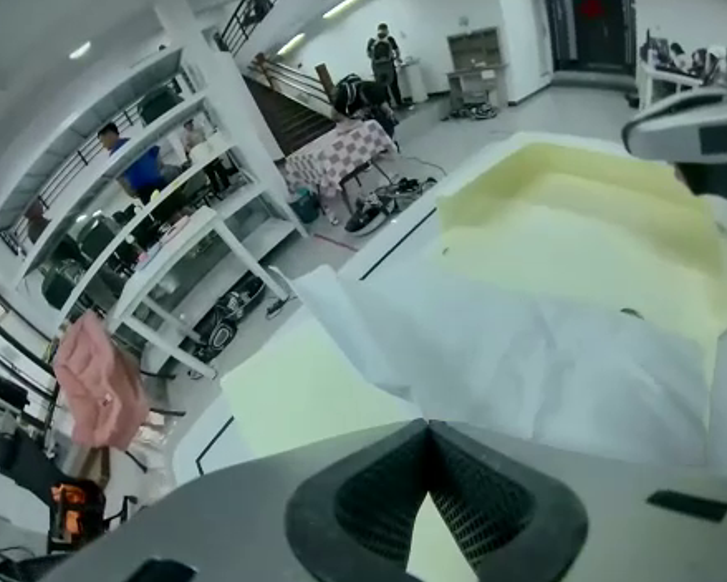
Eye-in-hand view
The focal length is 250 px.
What's the straight distance from pixel (318, 105) over to pixel (482, 87) (m)? Answer in JSON.
=> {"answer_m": 3.13}
Along the viewing direction, how far away is pixel (439, 155) (m)? Answer in JSON.
=> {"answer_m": 2.55}
distance camera pixel (272, 150)
In m, please. Answer in JSON.
=> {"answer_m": 4.01}
Let me know the depth of pixel (267, 236). In m, please. Answer in JSON.
=> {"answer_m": 2.35}
What's the depth of pixel (537, 143) in this frame (m)? Answer in JSON.
=> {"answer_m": 0.28}
From the camera's viewpoint, is pixel (318, 105) closer in than pixel (244, 101)? Answer in JSON.
=> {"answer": false}
Quick one: depth of pixel (482, 87) (m)? Answer in JSON.
=> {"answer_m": 2.97}
What's the spatial distance between pixel (439, 155) and pixel (267, 236) (m)? Answer in JSON.
=> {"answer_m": 2.02}
